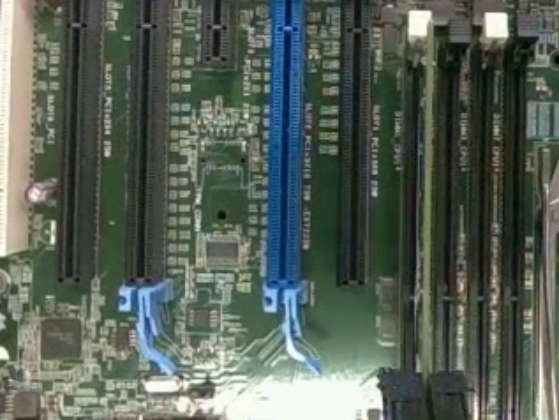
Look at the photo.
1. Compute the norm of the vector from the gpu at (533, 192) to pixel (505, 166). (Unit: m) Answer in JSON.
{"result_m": null}
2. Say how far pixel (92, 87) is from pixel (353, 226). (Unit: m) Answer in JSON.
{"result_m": 0.09}
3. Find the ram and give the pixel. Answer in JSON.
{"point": [429, 214]}
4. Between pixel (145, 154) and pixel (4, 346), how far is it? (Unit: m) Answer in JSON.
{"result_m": 0.07}
